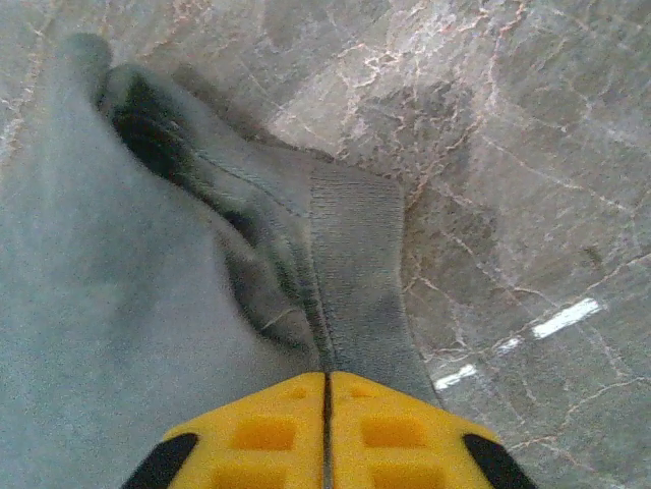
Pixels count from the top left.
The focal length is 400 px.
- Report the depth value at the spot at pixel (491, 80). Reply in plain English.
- It's 9.9 cm away.
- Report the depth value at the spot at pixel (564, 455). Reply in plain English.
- It's 12.1 cm away.
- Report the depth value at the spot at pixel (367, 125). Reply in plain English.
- It's 10.8 cm away.
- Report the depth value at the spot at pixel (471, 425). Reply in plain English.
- It's 6.7 cm away.
